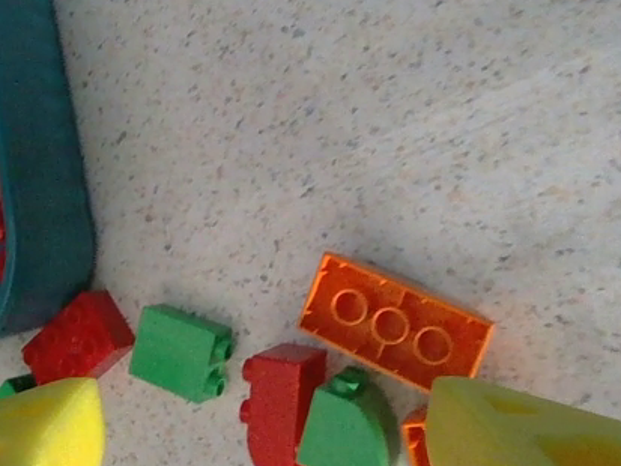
<question>Which lies nearer to the arm's fingertips, the red lego or the orange plate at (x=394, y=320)?</question>
<answer>The orange plate</answer>
